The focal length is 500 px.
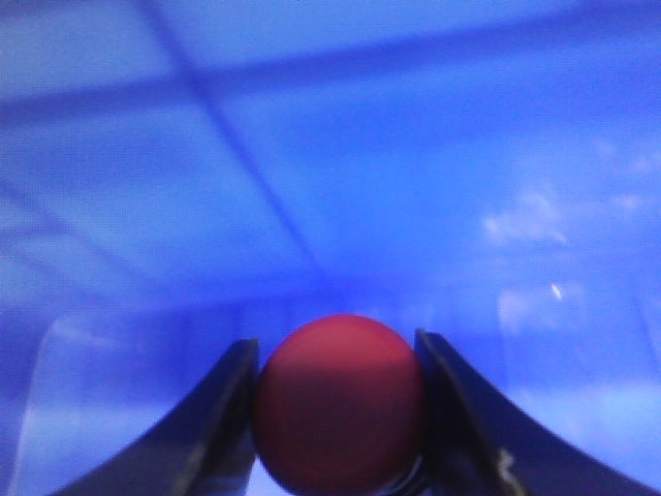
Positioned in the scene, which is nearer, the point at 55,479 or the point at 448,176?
the point at 448,176

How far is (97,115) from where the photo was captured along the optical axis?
9.6 centimetres

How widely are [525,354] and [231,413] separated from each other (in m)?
0.113

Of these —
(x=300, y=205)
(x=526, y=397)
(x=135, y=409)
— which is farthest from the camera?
(x=135, y=409)

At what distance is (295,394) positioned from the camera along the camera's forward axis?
100 mm

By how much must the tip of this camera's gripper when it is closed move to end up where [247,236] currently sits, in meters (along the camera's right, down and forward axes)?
(-0.025, -0.032, 0.020)

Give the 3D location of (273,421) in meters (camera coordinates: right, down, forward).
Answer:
(-0.012, 0.035, 0.098)

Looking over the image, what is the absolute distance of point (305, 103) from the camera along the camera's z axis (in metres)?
0.095

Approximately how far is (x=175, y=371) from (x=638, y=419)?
6.18 inches

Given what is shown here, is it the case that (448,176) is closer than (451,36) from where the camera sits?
No

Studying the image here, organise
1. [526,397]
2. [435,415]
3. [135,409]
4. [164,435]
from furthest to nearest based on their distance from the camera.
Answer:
[135,409] → [526,397] → [435,415] → [164,435]

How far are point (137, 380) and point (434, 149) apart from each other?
5.77 inches

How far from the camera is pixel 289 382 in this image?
0.102m

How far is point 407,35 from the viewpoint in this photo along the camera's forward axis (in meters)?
0.083

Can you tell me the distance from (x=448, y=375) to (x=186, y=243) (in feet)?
0.265

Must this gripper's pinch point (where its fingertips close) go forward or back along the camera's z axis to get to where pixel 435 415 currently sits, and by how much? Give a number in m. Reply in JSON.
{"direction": "back", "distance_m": 0.019}

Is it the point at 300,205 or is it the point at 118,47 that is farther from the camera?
the point at 300,205

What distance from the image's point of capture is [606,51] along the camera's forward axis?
87mm

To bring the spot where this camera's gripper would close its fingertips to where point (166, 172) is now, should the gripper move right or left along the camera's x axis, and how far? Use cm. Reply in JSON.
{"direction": "left", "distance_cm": 3.7}

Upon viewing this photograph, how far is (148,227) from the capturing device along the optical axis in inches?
5.18

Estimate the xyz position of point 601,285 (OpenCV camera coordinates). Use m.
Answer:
(0.088, 0.016, 0.169)

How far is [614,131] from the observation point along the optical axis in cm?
10.6

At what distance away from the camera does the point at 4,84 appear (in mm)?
88

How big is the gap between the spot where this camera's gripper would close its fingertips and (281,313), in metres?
0.067

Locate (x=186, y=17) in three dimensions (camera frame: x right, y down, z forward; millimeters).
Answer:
(-23, -34, 79)

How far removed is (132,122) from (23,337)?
0.433 feet
